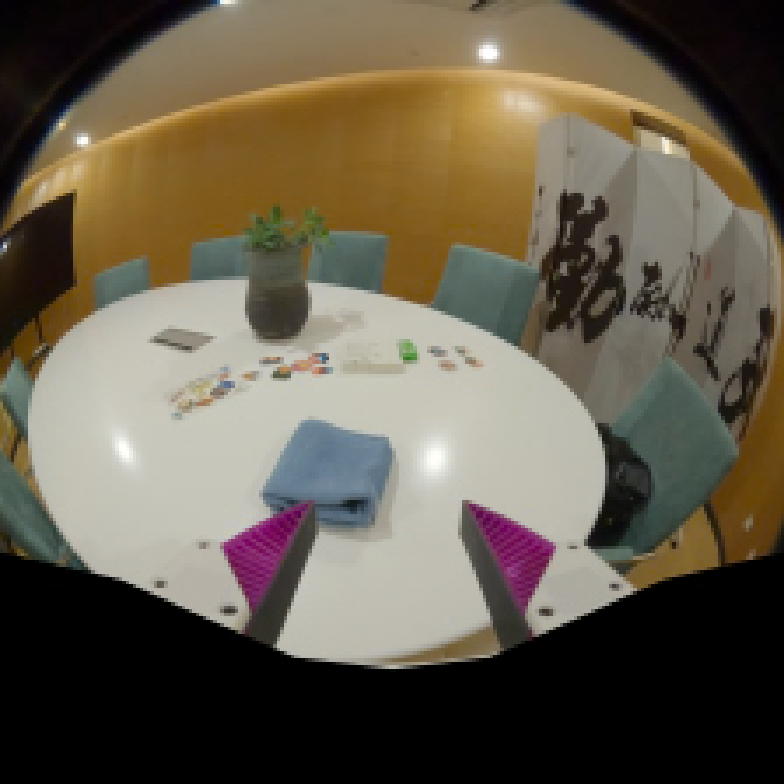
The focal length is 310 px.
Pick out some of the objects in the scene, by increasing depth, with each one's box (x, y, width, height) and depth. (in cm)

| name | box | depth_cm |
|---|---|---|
| folded blue towel | [262, 420, 130, 105] | 45.2 |
| black backpack | [588, 424, 63, 122] | 60.6 |
| green potted plant | [245, 206, 84, 134] | 77.5 |
| dark vase | [245, 248, 67, 92] | 78.6 |
| gray flat box | [150, 329, 64, 21] | 85.2 |
| teal chair | [434, 245, 105, 101] | 134.3 |
| teal chair | [189, 234, 56, 46] | 159.0 |
| teal chair | [308, 231, 80, 63] | 165.7 |

